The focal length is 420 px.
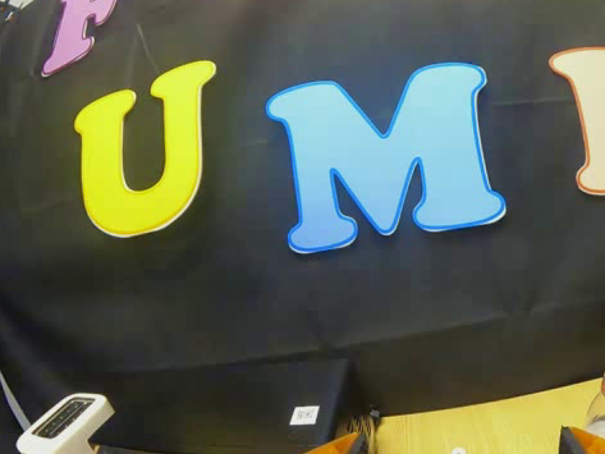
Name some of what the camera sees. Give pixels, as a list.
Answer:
- toaster (62,426)

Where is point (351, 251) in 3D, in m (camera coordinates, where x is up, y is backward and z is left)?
(-0.042, -0.620, -0.074)

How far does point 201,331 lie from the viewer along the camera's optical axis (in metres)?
0.697

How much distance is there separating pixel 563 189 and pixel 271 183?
0.452 m

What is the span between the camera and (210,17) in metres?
0.654

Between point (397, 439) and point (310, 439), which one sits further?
point (397, 439)

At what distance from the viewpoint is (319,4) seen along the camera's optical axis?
60.6 centimetres

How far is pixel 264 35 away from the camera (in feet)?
2.063

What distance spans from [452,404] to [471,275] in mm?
270

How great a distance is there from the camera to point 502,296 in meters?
0.565

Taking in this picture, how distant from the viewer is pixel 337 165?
0.606 metres

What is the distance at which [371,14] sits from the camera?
585mm

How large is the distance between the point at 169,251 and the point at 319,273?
10.62 inches

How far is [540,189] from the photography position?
1.752 feet

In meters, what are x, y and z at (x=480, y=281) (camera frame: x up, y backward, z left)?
(-0.095, -0.573, -0.269)

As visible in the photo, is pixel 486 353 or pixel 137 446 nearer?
pixel 137 446

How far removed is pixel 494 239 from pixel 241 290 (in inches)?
16.40

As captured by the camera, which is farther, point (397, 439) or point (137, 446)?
point (397, 439)
